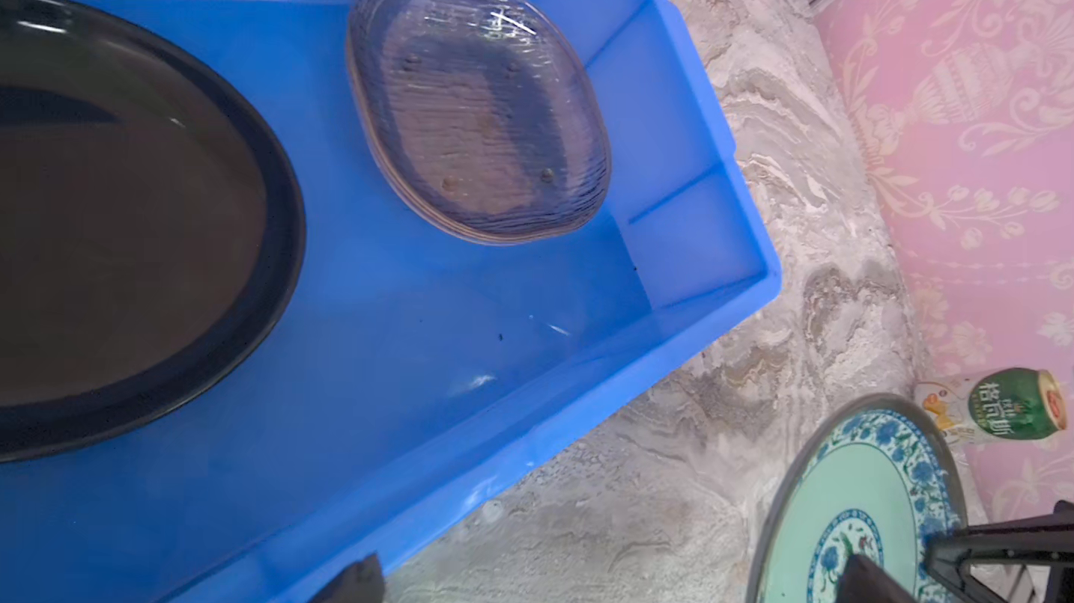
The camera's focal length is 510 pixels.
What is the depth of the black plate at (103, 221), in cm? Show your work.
True size ~ 14.2 cm
Edge pixels: (100, 11), (100, 439)
Apparent size = 439 - 11 = 428 px
Depth = focal length * true size / apparent size = 510 * 14.2 / 428 = 16.9 cm
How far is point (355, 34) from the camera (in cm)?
23.4
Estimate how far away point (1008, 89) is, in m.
0.56
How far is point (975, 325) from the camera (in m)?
0.62
